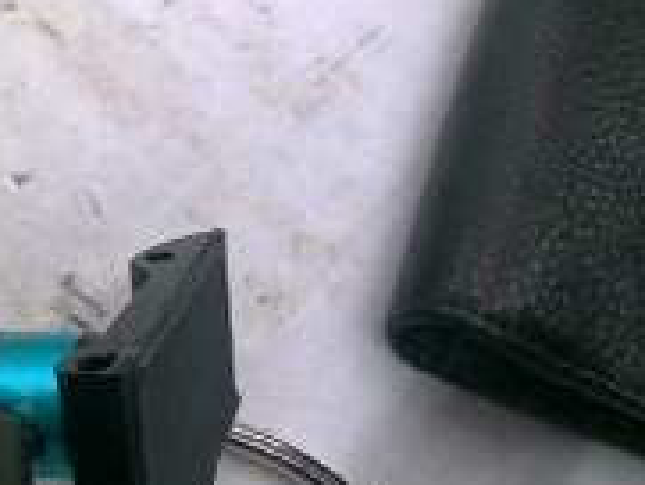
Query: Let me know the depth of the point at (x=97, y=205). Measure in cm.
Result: 11.5 cm
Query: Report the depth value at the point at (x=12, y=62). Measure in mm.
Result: 121 mm
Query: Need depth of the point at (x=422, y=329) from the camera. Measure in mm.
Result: 113 mm
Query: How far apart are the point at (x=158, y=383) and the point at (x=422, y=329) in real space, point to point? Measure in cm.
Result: 5.3 cm
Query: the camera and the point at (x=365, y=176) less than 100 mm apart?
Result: no
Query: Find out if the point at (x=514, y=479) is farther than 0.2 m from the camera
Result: no
